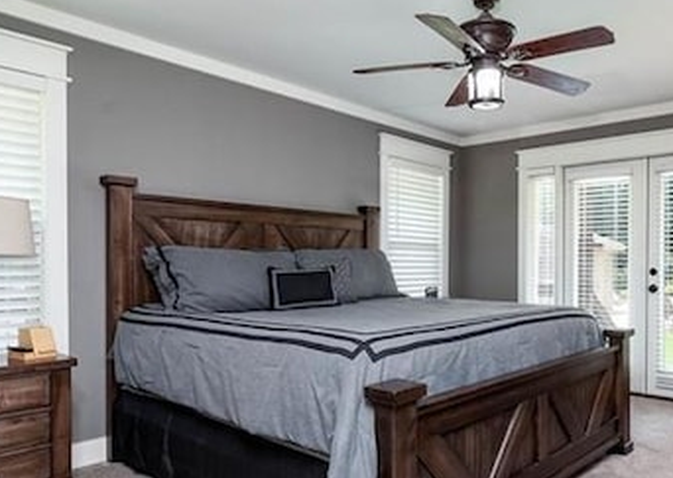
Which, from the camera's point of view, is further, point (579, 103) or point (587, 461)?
point (579, 103)

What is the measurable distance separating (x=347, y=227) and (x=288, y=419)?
276 cm

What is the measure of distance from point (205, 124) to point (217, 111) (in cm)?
14

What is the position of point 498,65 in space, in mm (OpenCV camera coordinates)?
(729, -760, 2691)

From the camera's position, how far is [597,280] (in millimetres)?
5017

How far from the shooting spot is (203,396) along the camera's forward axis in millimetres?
2616

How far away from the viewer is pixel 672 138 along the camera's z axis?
4510 millimetres

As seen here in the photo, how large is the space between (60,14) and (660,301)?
450 centimetres

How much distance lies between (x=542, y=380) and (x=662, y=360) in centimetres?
269

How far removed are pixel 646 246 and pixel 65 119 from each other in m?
4.17

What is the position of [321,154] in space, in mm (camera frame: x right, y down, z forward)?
(-89, -631, 4763)

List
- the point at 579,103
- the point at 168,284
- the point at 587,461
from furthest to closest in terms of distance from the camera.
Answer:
the point at 579,103 → the point at 168,284 → the point at 587,461

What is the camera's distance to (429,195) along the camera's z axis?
224 inches

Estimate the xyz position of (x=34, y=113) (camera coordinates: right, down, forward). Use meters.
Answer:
(-1.51, -0.62, 3.38)

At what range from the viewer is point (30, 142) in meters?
3.35

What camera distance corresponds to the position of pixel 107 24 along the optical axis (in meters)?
3.61

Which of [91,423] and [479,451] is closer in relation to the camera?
[479,451]

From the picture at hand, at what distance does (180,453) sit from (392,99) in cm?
308

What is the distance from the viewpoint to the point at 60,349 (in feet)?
11.0

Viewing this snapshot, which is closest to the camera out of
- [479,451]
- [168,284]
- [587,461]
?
[479,451]

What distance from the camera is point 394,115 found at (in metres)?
5.28

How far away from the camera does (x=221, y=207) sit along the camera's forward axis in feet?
13.2

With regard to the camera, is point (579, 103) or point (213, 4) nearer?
point (213, 4)
